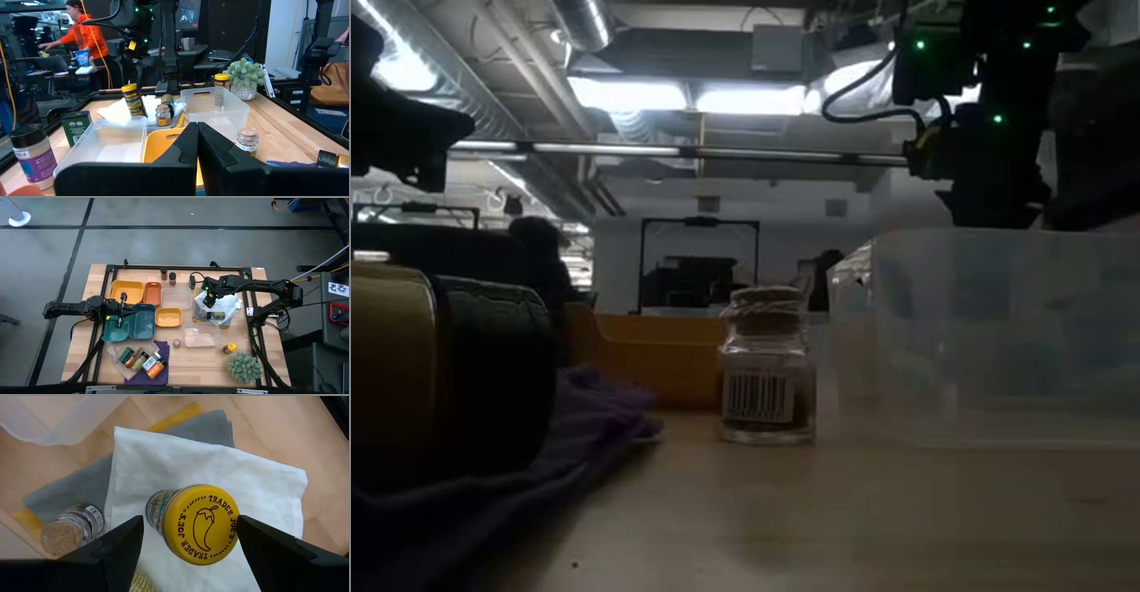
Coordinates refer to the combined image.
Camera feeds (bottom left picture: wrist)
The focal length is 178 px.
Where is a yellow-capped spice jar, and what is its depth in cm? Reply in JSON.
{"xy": [204, 524], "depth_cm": 9.6}
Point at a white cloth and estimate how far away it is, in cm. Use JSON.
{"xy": [163, 456], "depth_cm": 18.9}
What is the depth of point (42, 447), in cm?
19.7
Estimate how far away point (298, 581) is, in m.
0.06
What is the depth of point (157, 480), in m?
0.20
